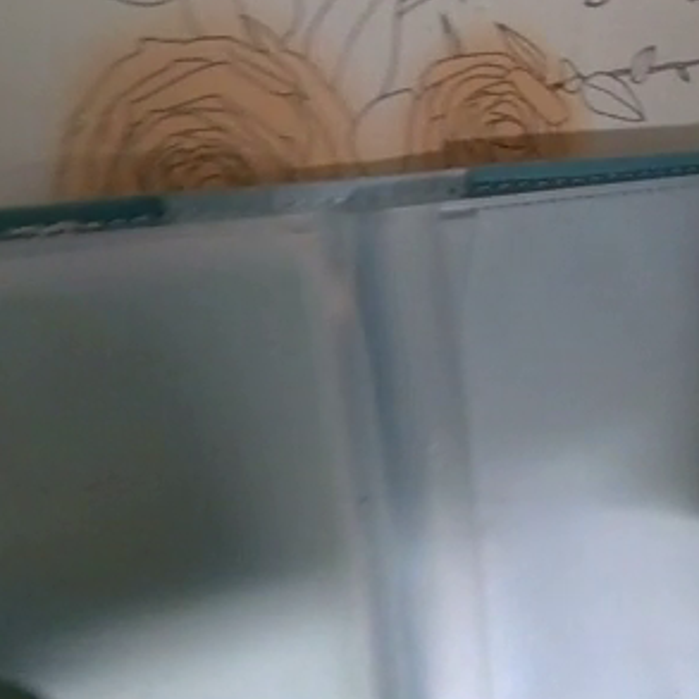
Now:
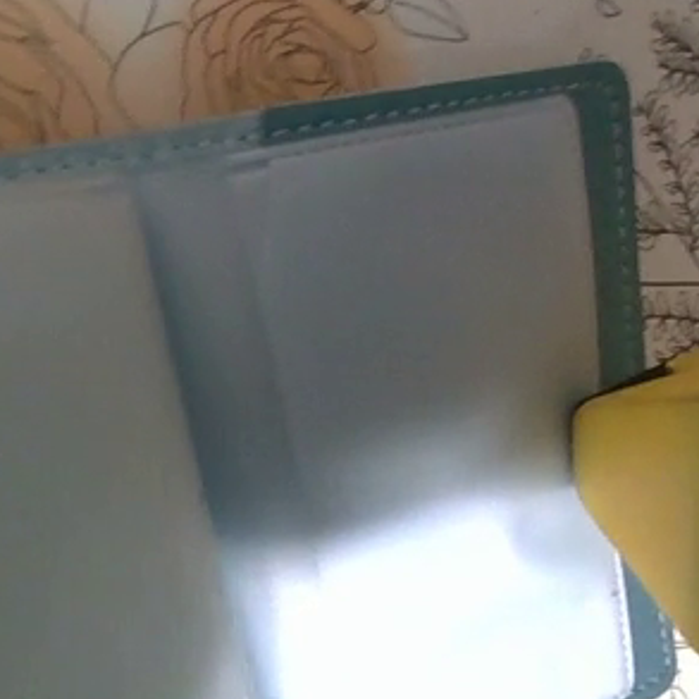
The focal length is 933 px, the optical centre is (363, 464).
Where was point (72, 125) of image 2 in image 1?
[316, 168]
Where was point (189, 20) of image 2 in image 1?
[418, 88]
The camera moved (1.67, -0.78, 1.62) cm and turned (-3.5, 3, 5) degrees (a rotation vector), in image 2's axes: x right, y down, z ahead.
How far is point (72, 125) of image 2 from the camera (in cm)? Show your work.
In image 1: (316, 168)
Lens distortion: small
Without the rotation = (316, 168) rotated by (3.5, -3, -5) degrees = (236, 110)
Shift in x = 236 - 72 = 164 px
Pixels from centre = 236 - 363 = -127 px
Depth = (focal length * move right - pixels from centre * move ahead) / shift = (933 * 1.67 - (-127) * 1.62) / 164 = (1558.11 - (-205.74)) / 164 = 1763.85 / 164 = 10.8 cm
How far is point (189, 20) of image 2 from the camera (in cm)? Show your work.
In image 1: (418, 88)
Lens distortion: small
Without the rotation = (418, 88) rotated by (3.5, -3, -5) degrees = (334, 19)
Shift in x = 334 - 189 = 145 px
Pixels from centre = 334 - 363 = -29 px
Depth = (focal length * move right - pixels from centre * move ahead) / shift = (933 * 1.67 - (-29) * 1.62) / 145 = (1558.11 - (-46.98)) / 145 = 1605.09 / 145 = 11.1 cm
